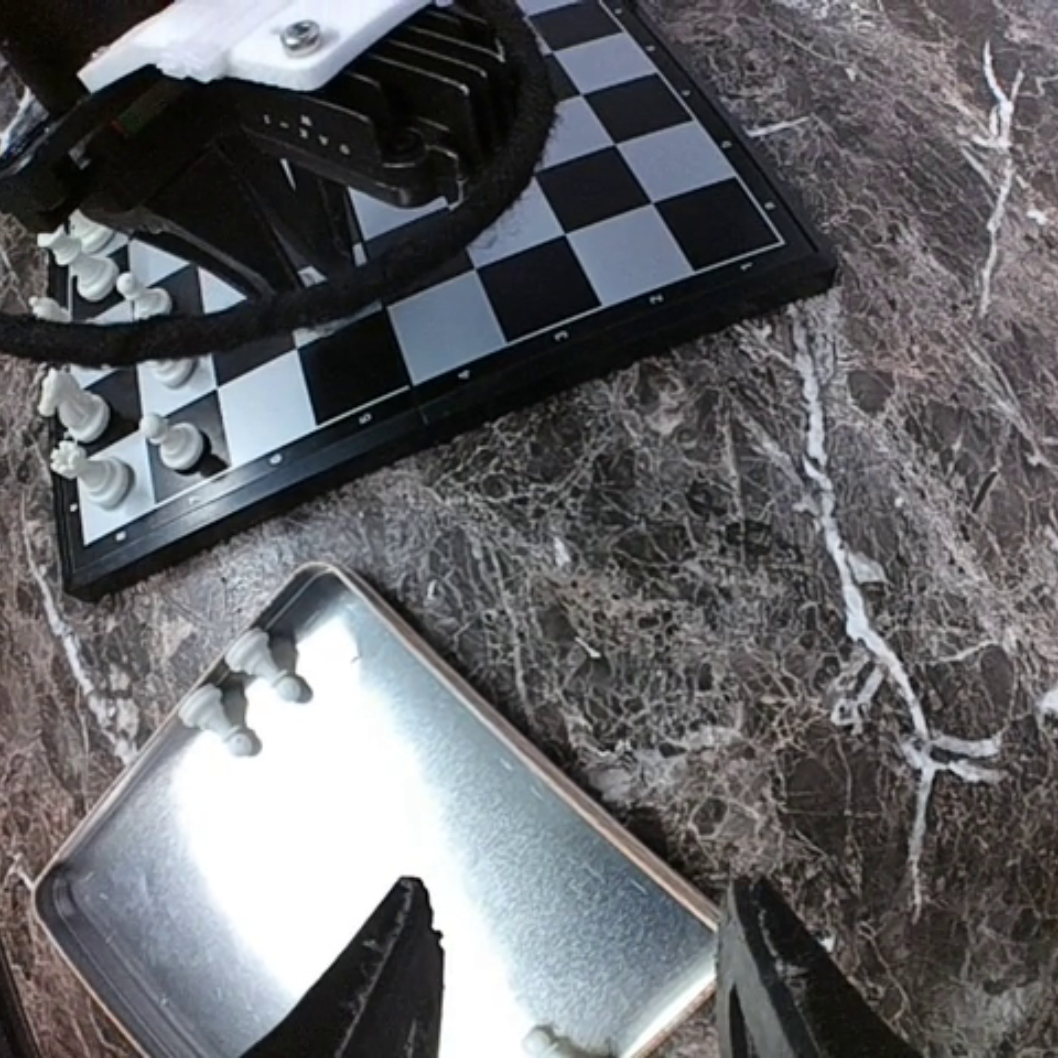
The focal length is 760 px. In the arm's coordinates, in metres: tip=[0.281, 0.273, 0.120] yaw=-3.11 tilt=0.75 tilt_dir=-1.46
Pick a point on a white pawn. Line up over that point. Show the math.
White pawn: at (247, 655)
Going straight down, the gripper lands at: (609, 842)
Offset right in the picture: about -0.105 m
Offset up in the picture: about 0.049 m
Picture right, in the arm's axes = (cos(yaw), sin(yaw)) = (cos(-3.11), sin(-3.11)) = (-1.000, -0.032)
Picture up, in the arm's axes = (-sin(yaw), cos(yaw)) = (0.032, -1.000)
Move = offset right * picture right + offset up * picture up = -0.105 * (-1.000, -0.032) + 0.049 * (0.032, -1.000) = (0.107, -0.046) m
Target = tip + move = (0.281, 0.273) + (0.107, -0.046) = (0.388, 0.227) m
Distance to move = sqrt(0.107^2 + (-0.046)^2) = 0.116 m
Lined up already (within 0.02 m)? 0.116 >= 0.02, so no
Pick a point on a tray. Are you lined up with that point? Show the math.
Tray: at (223, 876)
Going straight down, the gripper lands at: (609, 842)
Offset right in the picture: about -0.121 m
Offset up in the picture: about -0.020 m
Picture right, in the arm's axes = (cos(yaw), sin(yaw)) = (cos(-3.11), sin(-3.11)) = (-1.000, -0.032)
Picture up, in the arm's axes = (-sin(yaw), cos(yaw)) = (0.032, -1.000)
Move = offset right * picture right + offset up * picture up = -0.121 * (-1.000, -0.032) + (-0.020) * (0.032, -1.000) = (0.120, 0.024) m
Target = tip + move = (0.281, 0.273) + (0.120, 0.024) = (0.401, 0.297) m
Distance to move = sqrt(0.120^2 + 0.024^2) = 0.122 m
Lined up (within 0.02 m)? 0.122 >= 0.02, so no
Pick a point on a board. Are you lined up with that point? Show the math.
Board: at (649, 236)
Going straight down, the gripper lands at: (609, 842)
Offset right in the picture: about 0.017 m
Offset up in the picture: about 0.182 m
Picture right, in the arm's axes = (cos(yaw), sin(yaw)) = (cos(-3.11), sin(-3.11)) = (-1.000, -0.032)
Picture up, in the arm's axes = (-sin(yaw), cos(yaw)) = (0.032, -1.000)
Move = offset right * picture right + offset up * picture up = 0.017 * (-1.000, -0.032) + 0.182 * (0.032, -1.000) = (-0.011, -0.183) m
Target = tip + move = (0.281, 0.273) + (-0.011, -0.183) = (0.270, 0.090) m
Distance to move = sqrt((-0.011)^2 + (-0.183)^2) = 0.183 m
Lined up (within 0.02 m)? 0.183 >= 0.02, so no
